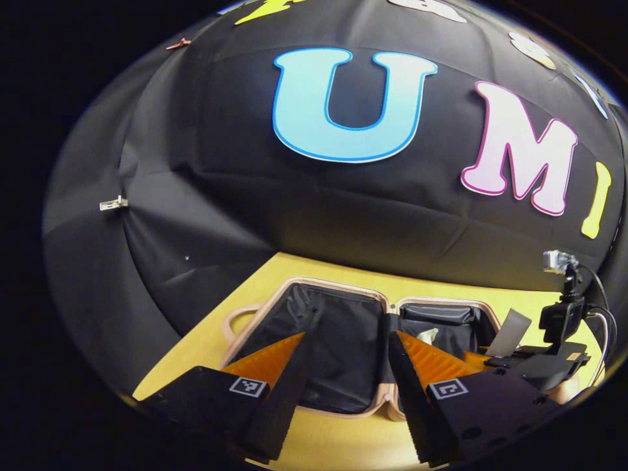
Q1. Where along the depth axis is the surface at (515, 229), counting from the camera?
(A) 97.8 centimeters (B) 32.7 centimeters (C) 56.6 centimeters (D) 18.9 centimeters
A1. B

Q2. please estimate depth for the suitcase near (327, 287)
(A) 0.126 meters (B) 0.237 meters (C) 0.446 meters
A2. C

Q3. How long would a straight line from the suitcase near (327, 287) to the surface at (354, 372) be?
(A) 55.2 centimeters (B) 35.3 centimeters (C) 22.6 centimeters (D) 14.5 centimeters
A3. C

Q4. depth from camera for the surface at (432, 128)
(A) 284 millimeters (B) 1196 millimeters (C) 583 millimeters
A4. A

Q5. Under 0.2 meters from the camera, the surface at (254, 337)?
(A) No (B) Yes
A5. A

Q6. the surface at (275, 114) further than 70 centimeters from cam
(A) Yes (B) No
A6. B

